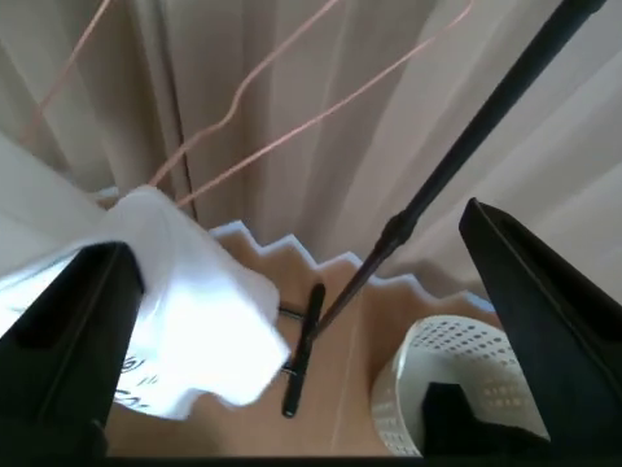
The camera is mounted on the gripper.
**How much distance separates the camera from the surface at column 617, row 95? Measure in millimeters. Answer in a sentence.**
That's 669 mm.

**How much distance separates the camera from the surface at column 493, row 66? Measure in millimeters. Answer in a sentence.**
That's 695 mm.

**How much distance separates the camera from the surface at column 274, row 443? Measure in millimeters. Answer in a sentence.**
That's 1187 mm.

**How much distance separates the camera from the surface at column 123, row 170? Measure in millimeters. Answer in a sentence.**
That's 1138 mm.

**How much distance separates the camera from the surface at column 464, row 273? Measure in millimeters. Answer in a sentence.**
That's 1302 mm.

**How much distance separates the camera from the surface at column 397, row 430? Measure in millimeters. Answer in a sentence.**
That's 973 mm.

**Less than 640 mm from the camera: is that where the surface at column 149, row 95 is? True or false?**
false

